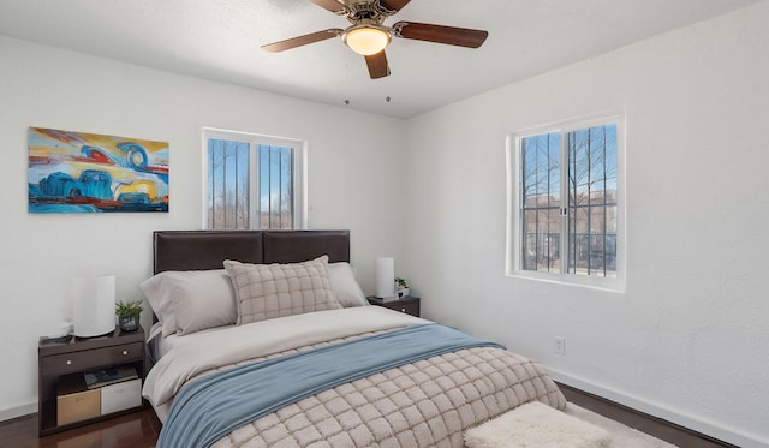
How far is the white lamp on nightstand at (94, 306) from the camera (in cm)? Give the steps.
Edges: (94, 275), (94, 337)
Physical span ≈ 39.2 cm
Span in pixels = 337 - 275 = 62 px
Focal length ≈ 400 px
Depth = focal length * physical span / span in pixels = 400 * 39.2 / 62 = 252.9 cm
